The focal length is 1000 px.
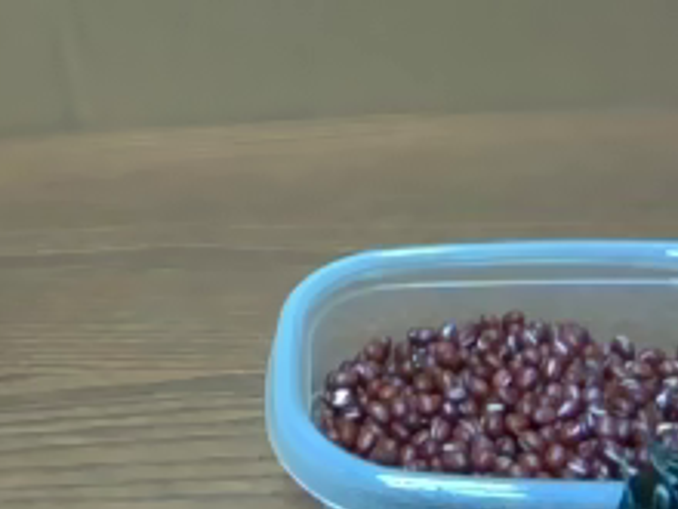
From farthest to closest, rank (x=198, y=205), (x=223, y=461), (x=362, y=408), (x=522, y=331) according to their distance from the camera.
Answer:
(x=198, y=205), (x=223, y=461), (x=522, y=331), (x=362, y=408)

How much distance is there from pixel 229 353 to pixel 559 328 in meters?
0.140

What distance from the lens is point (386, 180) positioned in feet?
1.833

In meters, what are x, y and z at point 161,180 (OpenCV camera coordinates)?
(-0.102, -0.042, 0.568)

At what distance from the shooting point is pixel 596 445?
30.7 centimetres

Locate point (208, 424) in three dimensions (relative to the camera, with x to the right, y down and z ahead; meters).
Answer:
(-0.051, 0.065, 0.391)

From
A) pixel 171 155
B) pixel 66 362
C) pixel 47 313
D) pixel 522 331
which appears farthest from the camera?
pixel 171 155

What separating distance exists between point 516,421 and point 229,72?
0.361m

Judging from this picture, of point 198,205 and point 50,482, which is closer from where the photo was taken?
point 50,482

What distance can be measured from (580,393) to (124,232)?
0.880 feet

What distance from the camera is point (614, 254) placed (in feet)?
1.170

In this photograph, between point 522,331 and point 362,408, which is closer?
point 362,408

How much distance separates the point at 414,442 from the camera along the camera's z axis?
308 millimetres

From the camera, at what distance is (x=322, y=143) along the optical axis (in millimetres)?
601

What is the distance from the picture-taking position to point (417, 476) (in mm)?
264

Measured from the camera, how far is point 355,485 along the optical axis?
26.4cm

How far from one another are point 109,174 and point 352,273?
0.275m

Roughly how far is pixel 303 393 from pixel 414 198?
0.839ft

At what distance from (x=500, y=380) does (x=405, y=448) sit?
0.133ft

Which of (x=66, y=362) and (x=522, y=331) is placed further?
(x=66, y=362)

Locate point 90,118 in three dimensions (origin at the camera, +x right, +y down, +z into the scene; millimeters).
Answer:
(-160, -87, 629)

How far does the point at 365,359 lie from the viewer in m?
0.345

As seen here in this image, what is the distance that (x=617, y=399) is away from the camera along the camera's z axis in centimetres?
32.4
